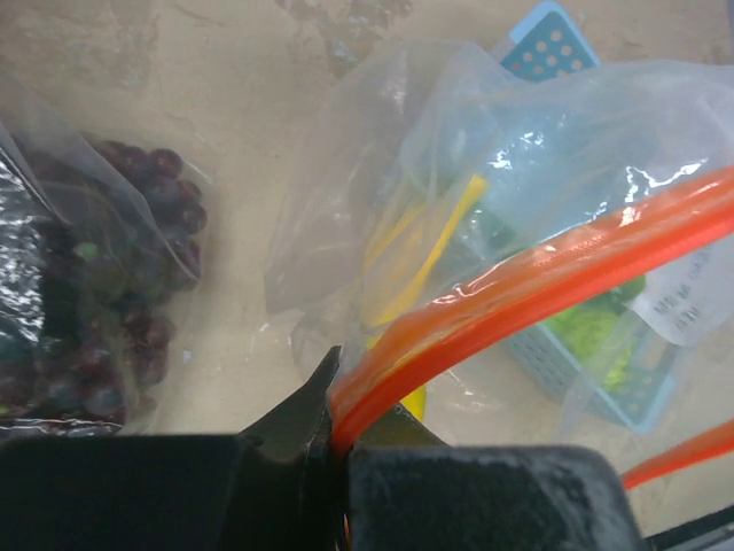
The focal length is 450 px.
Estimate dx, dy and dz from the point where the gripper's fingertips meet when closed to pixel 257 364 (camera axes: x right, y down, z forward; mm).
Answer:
(-73, 35, 167)

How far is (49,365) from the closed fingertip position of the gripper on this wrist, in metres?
0.136

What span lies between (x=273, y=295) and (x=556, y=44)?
0.998 feet

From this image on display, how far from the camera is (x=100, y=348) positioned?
19.8 cm

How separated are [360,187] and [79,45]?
0.208 m

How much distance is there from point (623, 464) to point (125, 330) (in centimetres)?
47.0

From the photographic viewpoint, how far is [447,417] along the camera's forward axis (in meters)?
0.372

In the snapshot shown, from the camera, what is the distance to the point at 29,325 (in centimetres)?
17.5

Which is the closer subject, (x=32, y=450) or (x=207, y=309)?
(x=32, y=450)

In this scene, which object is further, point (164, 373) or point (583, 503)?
point (164, 373)

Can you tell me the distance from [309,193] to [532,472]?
32.2cm

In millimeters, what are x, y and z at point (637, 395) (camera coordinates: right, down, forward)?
(216, 95, 362)

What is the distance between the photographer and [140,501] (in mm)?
31

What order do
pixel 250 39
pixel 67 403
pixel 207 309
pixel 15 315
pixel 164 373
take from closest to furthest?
1. pixel 15 315
2. pixel 67 403
3. pixel 164 373
4. pixel 207 309
5. pixel 250 39

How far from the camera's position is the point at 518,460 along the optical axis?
0.112 ft

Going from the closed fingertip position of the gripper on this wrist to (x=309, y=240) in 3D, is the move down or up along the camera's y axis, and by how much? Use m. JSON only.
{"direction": "up", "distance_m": 0.054}

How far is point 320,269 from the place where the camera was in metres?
0.337

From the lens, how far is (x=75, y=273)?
7.24 inches

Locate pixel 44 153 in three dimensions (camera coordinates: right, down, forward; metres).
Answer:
(-0.136, -0.052, 0.183)

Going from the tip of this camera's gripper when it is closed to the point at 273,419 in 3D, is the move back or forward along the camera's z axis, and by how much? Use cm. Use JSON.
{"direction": "back", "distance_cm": 6.1}

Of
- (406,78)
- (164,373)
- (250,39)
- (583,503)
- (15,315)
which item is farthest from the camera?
(406,78)

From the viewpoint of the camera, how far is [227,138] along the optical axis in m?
0.320

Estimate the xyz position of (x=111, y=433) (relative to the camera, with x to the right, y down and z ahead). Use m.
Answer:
(-0.119, 0.070, 0.201)

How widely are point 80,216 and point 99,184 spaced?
0.074 feet

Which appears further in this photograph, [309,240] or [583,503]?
[309,240]

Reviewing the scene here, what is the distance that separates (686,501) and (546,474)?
60.3 cm

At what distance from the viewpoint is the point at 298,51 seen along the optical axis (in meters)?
0.348
